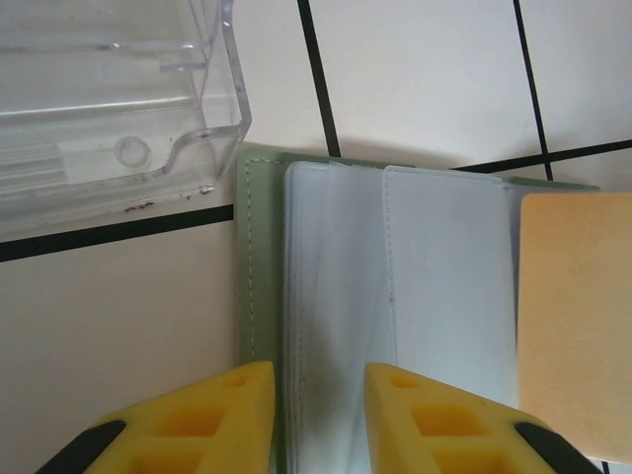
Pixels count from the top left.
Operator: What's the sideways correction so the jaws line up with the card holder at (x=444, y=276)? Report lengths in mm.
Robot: Right: 39mm.
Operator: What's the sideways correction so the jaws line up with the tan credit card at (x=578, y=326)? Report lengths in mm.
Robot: Right: 83mm.
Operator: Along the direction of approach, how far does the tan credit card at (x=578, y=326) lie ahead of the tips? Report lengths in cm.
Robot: 3.0cm.
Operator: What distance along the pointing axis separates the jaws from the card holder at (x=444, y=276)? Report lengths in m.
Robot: 0.034m.
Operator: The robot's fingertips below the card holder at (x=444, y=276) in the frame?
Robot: Yes.
